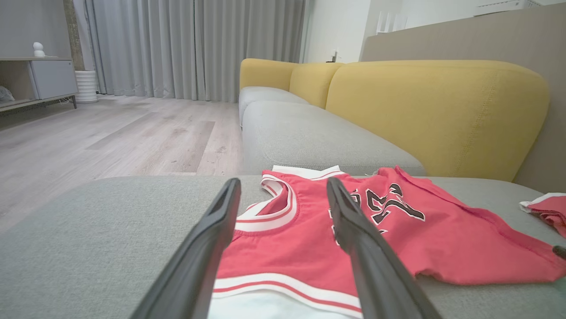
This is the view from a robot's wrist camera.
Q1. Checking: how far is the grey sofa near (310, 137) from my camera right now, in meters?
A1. 0.73

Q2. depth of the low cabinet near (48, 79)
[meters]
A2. 1.78

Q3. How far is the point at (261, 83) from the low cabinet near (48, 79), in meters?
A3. 2.04

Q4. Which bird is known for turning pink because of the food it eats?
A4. The flamingo turns pink because of pigments in its food.

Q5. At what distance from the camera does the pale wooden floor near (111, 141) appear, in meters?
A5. 1.47

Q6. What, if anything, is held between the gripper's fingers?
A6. nothing yet

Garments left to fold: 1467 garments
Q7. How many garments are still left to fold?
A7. There are 1467 garments left to fold.

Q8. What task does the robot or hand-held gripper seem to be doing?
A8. It seems to be about to pick up or fold the red and white garment on the sofa.

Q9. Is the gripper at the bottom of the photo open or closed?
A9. open

